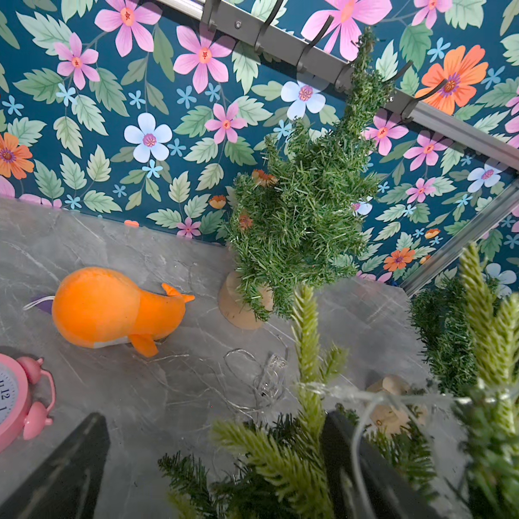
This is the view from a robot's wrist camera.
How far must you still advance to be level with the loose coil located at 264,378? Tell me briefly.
I'd say 30.3 cm.
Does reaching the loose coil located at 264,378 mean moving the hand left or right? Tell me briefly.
My answer: right.
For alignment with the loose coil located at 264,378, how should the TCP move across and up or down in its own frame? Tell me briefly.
Shift 7.7 cm right and 31.0 cm down.
